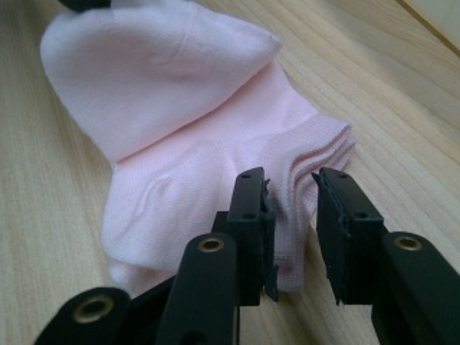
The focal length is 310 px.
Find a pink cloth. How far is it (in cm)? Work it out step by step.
Location: (176, 92)
Edges: (99, 148), (350, 141)
Size in pixels = sqrt((350 - 99)^2 + (148 - 141)^2) = 251 px
Real size ≈ 8.6 cm
Distance from the camera = focal length * real size / size in pixels = 310 * 8.6 / 251 = 10.6 cm
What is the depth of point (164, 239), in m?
0.085
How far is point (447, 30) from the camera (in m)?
0.156
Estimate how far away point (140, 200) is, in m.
0.093
